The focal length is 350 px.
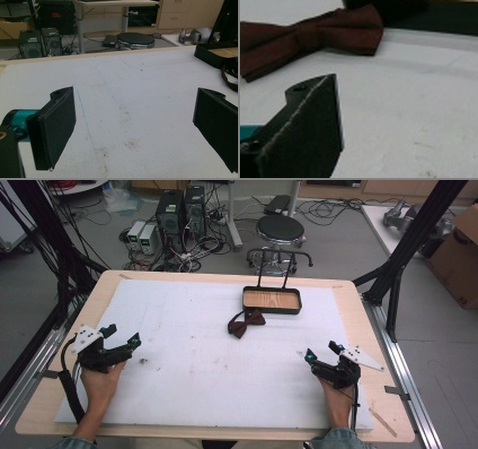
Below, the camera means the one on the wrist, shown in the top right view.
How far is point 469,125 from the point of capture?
0.630 feet

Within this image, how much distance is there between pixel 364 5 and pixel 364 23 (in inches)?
1.19

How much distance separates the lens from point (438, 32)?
29.4cm

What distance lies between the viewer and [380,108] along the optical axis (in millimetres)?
227

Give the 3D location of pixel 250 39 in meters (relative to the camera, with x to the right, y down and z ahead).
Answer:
(-0.085, -0.041, 0.309)

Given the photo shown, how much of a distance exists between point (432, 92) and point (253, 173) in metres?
0.172

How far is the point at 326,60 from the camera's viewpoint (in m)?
0.300

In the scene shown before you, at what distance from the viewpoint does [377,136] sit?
20.5 centimetres

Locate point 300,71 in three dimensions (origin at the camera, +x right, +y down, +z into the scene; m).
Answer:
(-0.044, -0.014, 0.294)

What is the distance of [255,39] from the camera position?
1.010 ft

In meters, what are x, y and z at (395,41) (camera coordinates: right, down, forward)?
(0.032, -0.041, 0.300)

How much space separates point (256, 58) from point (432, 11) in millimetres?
144

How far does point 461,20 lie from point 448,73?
0.058 metres

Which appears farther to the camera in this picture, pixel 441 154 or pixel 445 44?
pixel 445 44

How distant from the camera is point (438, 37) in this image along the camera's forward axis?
0.287m

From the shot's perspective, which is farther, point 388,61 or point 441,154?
point 388,61

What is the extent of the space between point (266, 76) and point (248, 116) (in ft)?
0.169

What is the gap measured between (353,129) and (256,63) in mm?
116

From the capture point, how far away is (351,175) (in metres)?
0.187

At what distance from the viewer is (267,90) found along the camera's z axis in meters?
0.280
